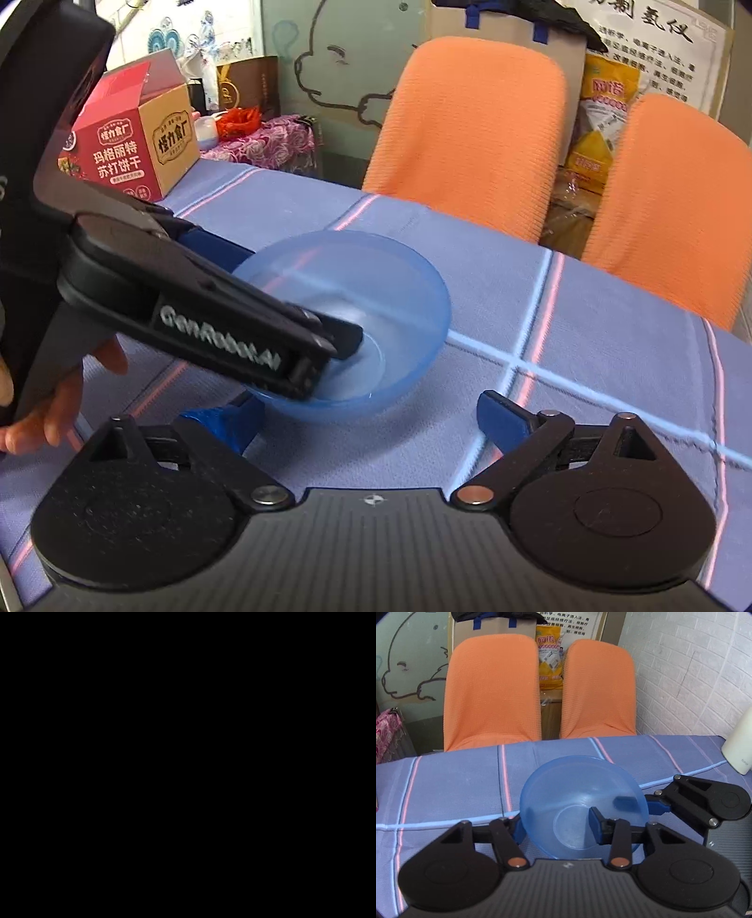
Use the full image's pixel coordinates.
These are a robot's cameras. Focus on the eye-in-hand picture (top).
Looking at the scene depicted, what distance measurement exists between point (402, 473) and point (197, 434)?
0.287 feet

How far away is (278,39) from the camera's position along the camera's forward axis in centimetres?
118.4

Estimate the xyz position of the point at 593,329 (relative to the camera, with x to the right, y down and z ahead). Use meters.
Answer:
(0.131, 0.014, 0.184)

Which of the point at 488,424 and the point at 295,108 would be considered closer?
the point at 488,424

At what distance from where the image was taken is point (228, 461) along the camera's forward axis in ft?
0.213

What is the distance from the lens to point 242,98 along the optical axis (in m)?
1.183

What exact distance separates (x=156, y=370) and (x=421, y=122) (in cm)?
66.8

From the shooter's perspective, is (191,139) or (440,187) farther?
(440,187)

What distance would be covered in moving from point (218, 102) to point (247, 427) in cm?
156.6

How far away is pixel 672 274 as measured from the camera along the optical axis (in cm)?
51.2

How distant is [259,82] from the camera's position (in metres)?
1.165

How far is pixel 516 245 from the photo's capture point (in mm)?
243

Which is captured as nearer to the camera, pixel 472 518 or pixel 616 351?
pixel 472 518

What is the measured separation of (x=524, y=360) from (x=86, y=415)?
24.1cm

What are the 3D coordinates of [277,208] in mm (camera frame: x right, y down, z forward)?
(-86, -84, 282)

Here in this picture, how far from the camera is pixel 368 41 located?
105.1cm

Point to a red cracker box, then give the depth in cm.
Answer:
(127,155), 25.4 cm

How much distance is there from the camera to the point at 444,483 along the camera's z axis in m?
0.129
